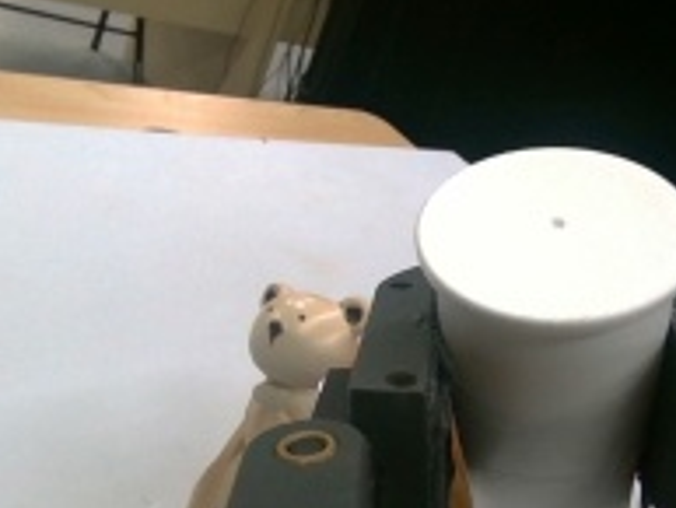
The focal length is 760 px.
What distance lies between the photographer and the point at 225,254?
399mm

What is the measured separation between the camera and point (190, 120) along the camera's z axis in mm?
564

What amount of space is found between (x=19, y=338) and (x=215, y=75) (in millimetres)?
1693

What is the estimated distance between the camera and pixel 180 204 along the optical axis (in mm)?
425

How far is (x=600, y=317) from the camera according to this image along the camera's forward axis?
0.244ft

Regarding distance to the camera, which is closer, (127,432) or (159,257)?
(127,432)

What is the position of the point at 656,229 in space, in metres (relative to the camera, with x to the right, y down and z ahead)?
(0.036, -0.003, 0.082)

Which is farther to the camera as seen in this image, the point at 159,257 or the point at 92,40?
the point at 92,40

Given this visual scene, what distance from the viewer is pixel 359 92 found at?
5.121 feet

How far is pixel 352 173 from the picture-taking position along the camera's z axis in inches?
21.45

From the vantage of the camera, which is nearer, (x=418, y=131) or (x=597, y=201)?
(x=597, y=201)

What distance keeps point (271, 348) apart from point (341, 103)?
4.690 ft

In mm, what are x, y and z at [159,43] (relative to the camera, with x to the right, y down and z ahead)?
(-435, -524, 2057)

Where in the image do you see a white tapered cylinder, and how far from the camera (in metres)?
(558, 408), 0.083 metres

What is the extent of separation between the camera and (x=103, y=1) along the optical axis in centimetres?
167.5

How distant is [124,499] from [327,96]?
4.560ft

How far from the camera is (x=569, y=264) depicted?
80 millimetres

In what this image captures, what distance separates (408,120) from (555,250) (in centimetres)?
142.9
